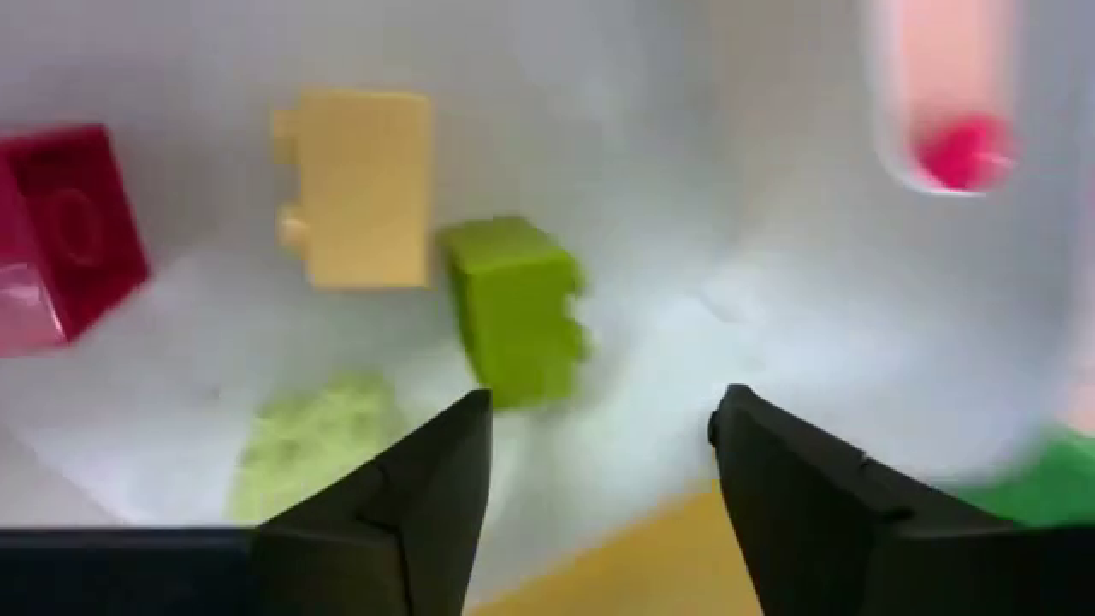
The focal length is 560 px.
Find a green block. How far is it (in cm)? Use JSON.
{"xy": [512, 308], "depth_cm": 11.1}
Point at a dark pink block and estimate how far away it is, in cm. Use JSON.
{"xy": [62, 231], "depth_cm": 9.2}
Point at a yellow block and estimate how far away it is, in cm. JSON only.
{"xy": [356, 189], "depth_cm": 9.2}
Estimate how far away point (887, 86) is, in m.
0.147
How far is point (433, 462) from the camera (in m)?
0.073
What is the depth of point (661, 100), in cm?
13.1
